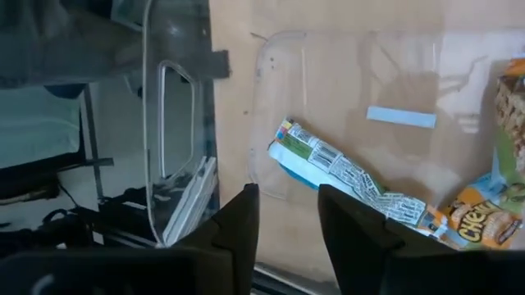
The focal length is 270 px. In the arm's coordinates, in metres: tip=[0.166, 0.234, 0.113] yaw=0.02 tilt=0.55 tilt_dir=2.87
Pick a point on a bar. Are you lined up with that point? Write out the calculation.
Bar: pixel (344, 175)
Where the gripper would land: (352, 145)
Offset right in the image ≈ 0.000 m
Offset up in the image ≈ -0.020 m
Image right, in the arm's axes = (cos(yaw), sin(yaw)) = (cos(0.02), sin(0.02)) = (1.000, 0.020)
Image up, in the arm's axes = (-sin(yaw), cos(yaw)) = (-0.020, 1.000)
Move = offset right × image right + offset up × image up = 0.000 × (1.000, 0.020) + (-0.020) × (-0.020, 1.000) = (0.000, -0.020) m
New position = tip + move = (0.166, 0.234) + (0.000, -0.020) = (0.166, 0.214) m
Length of the move = √(0.000² + (-0.020)²) = 0.02000 m
Lined up (within 0.02 m)? 0.02000 ≥ 0.02, so no
